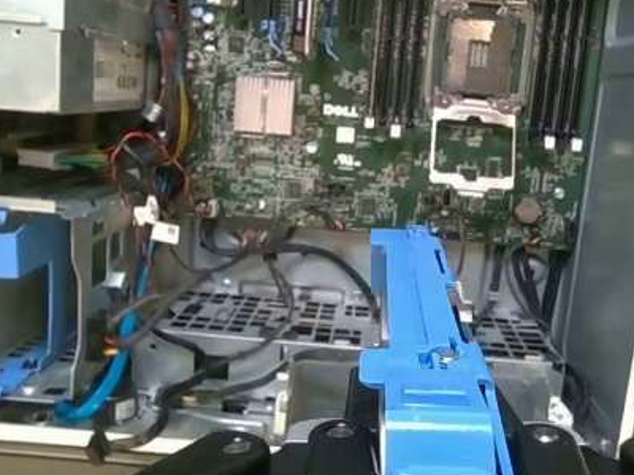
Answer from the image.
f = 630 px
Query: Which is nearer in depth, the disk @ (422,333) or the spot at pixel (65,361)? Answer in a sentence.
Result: Between the spot at pixel (65,361) and the disk @ (422,333), the nearer to the camera turns out to be the disk @ (422,333).
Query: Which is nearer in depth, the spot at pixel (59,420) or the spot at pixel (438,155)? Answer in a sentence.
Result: Between the spot at pixel (438,155) and the spot at pixel (59,420), the nearer to the camera turns out to be the spot at pixel (59,420).
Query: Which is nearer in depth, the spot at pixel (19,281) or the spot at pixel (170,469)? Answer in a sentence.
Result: Between the spot at pixel (170,469) and the spot at pixel (19,281), the nearer to the camera turns out to be the spot at pixel (170,469).
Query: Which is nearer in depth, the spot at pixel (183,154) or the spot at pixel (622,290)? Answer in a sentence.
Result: Between the spot at pixel (622,290) and the spot at pixel (183,154), the nearer to the camera turns out to be the spot at pixel (622,290).
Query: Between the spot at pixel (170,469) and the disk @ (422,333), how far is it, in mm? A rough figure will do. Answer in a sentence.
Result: As the crow flies, the disk @ (422,333) to the spot at pixel (170,469) is 65 mm.
